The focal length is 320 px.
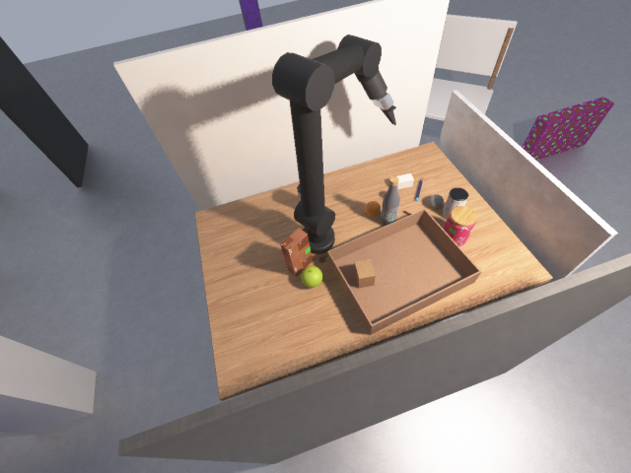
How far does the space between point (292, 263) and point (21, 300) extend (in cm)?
204.0

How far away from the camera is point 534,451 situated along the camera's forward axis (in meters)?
1.368

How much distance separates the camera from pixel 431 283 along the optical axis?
110.0cm

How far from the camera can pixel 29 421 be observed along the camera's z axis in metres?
1.444

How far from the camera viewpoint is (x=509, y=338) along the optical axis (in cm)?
77.4

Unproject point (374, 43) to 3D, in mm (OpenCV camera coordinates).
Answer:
(179, -589, 990)

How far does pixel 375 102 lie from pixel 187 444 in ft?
3.701

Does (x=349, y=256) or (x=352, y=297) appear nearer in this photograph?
(x=352, y=297)

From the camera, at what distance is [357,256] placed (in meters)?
1.188

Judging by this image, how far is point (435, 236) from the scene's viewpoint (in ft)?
3.933

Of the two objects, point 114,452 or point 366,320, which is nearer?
point 366,320

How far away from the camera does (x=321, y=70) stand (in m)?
0.707

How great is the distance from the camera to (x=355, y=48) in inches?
37.57

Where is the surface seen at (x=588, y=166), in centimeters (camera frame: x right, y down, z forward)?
(190.3, -49.2, 226.2)

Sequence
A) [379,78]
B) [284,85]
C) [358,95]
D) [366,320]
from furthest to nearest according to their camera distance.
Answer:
[358,95] > [379,78] > [366,320] > [284,85]

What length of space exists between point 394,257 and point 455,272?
0.207 m

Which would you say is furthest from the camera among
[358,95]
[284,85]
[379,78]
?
[358,95]

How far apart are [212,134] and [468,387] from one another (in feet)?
5.271

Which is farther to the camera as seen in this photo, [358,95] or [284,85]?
[358,95]

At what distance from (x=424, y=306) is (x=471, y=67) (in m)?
1.787

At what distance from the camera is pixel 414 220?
4.003 feet

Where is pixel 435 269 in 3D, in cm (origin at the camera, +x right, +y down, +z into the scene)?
(41.7, 11.5, 112.9)

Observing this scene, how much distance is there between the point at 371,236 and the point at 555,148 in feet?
6.454
